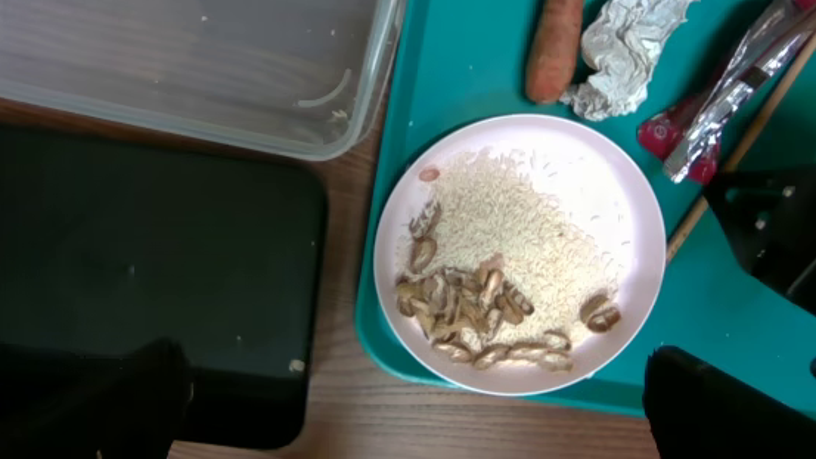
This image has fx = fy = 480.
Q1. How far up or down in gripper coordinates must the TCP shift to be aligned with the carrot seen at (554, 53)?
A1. up by 0.024 m

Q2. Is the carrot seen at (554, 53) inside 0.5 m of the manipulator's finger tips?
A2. yes

